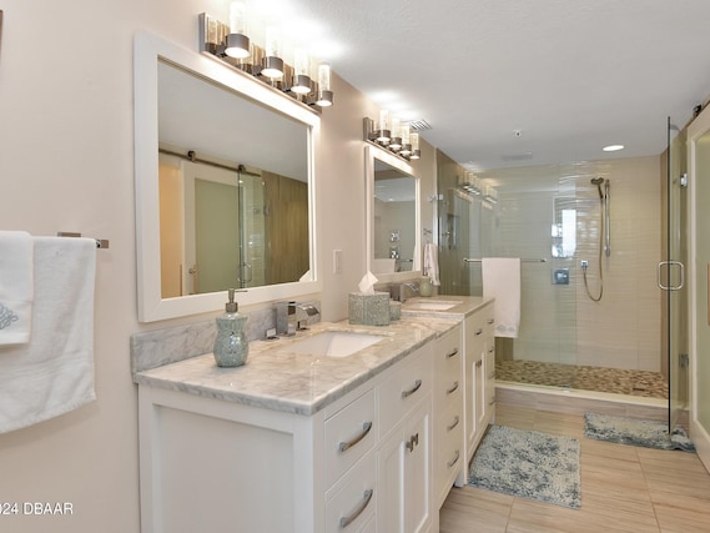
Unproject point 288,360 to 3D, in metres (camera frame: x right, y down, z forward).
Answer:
(-0.20, 0.29, 1.27)

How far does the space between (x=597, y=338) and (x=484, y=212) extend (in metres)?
1.72

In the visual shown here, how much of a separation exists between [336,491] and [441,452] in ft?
3.31

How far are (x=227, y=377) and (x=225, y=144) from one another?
0.81 m

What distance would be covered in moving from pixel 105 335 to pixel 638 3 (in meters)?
2.07

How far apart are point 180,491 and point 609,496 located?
209 cm

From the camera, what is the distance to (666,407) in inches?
114

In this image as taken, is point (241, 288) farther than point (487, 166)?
No

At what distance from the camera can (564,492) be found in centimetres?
209

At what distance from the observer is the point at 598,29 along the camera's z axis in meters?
1.64

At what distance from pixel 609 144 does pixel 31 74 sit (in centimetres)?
375

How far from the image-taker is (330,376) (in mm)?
1078

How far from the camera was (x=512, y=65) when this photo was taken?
6.44 ft

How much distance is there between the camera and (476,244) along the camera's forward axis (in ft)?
13.4

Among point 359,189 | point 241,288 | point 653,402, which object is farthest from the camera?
point 653,402

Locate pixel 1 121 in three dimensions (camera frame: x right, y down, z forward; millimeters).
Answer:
(-735, -302, 890)

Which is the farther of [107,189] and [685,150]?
[685,150]

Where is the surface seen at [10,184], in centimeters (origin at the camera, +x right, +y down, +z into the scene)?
(-73, -17, 90)

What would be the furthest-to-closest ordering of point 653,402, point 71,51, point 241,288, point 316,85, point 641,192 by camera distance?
point 641,192
point 653,402
point 316,85
point 241,288
point 71,51

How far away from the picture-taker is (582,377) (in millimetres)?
3756

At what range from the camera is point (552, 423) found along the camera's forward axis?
9.75 ft

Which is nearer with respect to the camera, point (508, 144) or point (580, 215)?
point (508, 144)

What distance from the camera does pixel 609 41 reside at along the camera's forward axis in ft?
5.69
